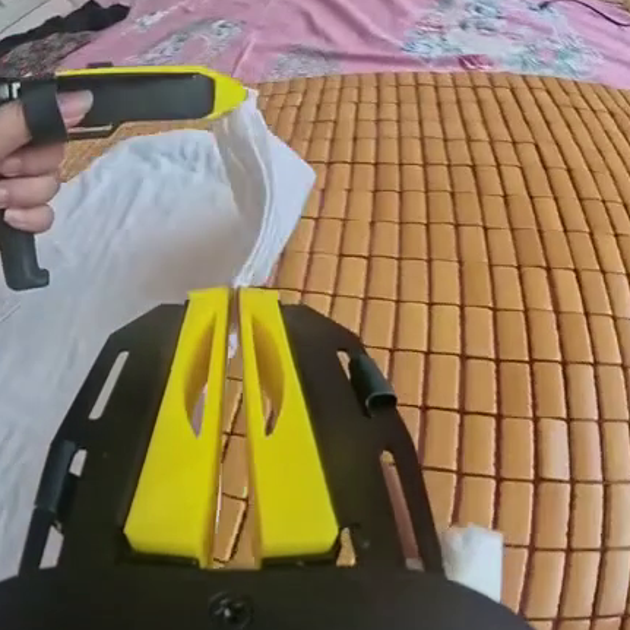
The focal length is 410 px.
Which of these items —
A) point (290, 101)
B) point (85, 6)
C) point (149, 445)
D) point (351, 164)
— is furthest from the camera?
point (85, 6)

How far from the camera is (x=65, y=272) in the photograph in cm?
39.3

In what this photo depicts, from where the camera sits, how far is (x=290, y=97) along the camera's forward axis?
51.4 cm

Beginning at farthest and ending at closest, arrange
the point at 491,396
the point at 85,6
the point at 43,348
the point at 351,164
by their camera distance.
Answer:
1. the point at 85,6
2. the point at 351,164
3. the point at 43,348
4. the point at 491,396

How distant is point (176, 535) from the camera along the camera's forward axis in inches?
2.27

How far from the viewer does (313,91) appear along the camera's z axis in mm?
514

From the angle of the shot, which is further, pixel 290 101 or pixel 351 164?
pixel 290 101

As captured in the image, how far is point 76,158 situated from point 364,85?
0.44m

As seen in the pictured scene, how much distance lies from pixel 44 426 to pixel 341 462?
0.33 m

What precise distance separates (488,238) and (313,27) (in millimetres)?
578

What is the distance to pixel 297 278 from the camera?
34.2 centimetres

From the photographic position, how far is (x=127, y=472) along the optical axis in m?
0.06

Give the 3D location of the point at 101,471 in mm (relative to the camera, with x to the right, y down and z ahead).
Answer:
(-37, 28, 63)

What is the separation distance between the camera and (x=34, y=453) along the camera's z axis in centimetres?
28.3

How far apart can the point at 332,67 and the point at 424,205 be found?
1.068 feet

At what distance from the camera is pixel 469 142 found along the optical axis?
41.0 cm

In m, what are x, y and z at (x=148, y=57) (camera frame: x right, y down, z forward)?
(-0.343, -0.562, 0.734)

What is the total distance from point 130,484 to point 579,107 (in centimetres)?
58.6

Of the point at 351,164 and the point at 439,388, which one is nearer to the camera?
the point at 439,388

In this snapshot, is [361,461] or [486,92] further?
[486,92]

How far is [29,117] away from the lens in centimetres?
13.0

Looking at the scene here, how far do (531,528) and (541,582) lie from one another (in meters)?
0.04

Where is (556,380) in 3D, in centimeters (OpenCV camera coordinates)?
(17.1, 4.7, 26.8)
